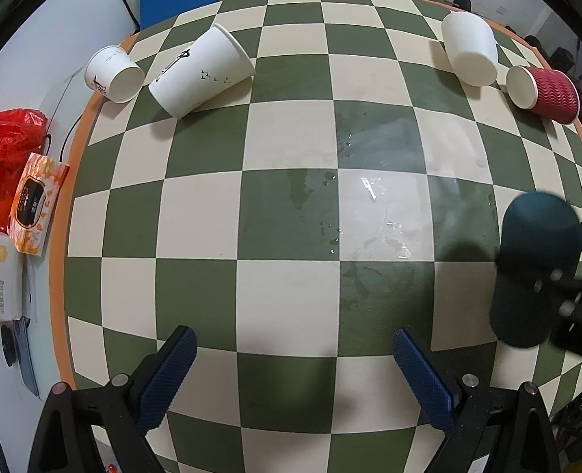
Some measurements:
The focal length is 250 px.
**Question:** Who's closer to the camera, the spot at 432,255 or the spot at 151,106?
**Answer:** The spot at 432,255

**Question:** Camera-to-spot at 357,411 range?
**Answer:** About 16.2 cm

**Question:** What is the range offset of the spot at 91,263 behind the spot at 494,303?
**Answer:** About 4.7 cm

**Question:** How much distance separates the camera from the spot at 135,283?
**Answer:** About 19.8 cm

**Question:** In this picture, how far from the camera is the spot at 404,339?
**Answer:** About 9.5 cm

